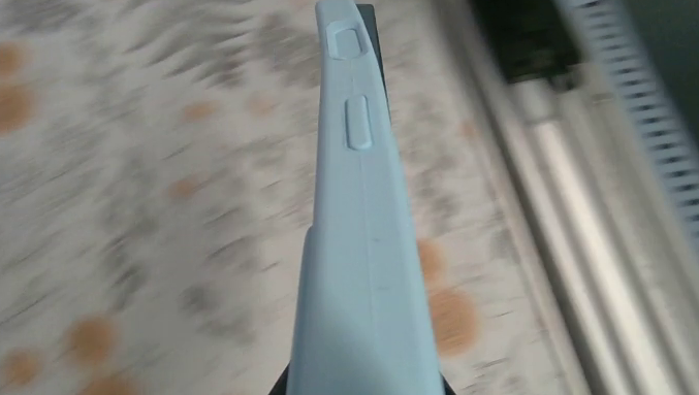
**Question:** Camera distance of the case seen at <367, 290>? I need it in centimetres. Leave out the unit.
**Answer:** 5.7

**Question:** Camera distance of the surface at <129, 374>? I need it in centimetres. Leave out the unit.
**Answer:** 25.6

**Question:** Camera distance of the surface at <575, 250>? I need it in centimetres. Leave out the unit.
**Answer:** 29.4

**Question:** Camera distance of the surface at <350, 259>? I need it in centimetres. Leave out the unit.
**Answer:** 6.1

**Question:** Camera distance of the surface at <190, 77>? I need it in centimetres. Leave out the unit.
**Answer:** 32.3

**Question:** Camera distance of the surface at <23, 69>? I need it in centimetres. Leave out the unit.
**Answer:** 31.8

